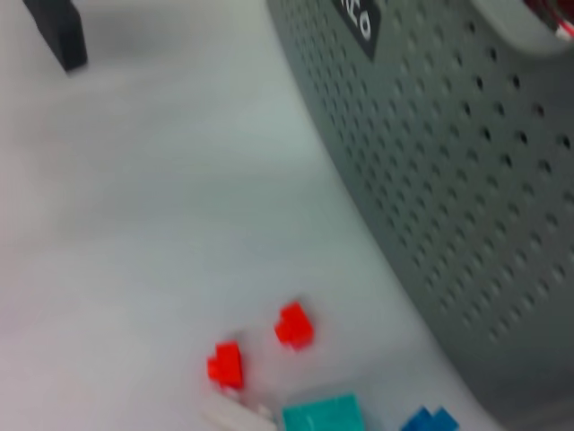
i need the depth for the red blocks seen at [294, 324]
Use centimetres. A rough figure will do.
24 cm
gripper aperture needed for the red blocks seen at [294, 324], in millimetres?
17 mm
